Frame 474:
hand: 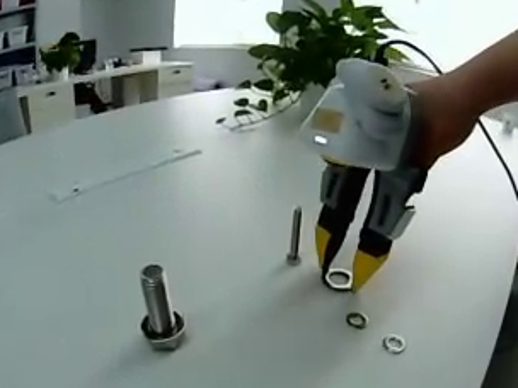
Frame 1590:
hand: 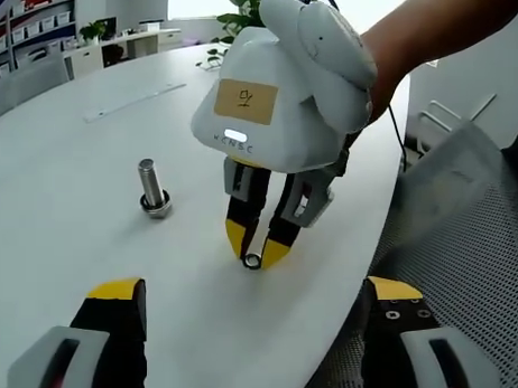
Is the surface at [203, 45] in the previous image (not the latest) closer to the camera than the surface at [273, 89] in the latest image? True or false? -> false
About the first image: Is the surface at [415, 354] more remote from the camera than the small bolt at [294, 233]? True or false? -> false
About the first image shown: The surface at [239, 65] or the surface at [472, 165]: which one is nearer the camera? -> the surface at [472, 165]
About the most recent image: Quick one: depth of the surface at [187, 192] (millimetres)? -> 281 mm
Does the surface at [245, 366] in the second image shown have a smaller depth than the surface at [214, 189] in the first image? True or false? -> true
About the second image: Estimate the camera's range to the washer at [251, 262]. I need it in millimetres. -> 218 mm
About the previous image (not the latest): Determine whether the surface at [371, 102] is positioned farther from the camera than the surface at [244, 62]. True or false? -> false
